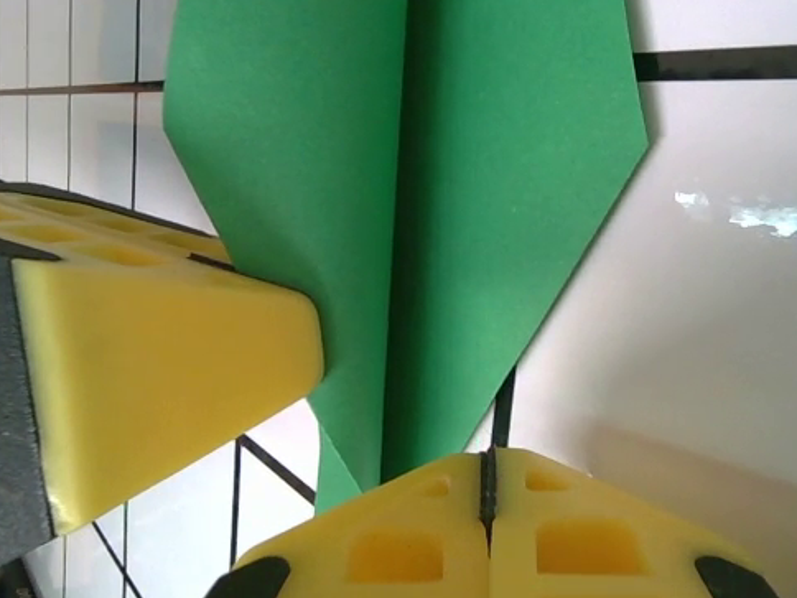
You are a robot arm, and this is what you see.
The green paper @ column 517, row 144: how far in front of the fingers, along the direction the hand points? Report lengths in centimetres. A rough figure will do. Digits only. 3
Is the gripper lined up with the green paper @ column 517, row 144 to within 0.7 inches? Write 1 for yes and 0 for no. 0
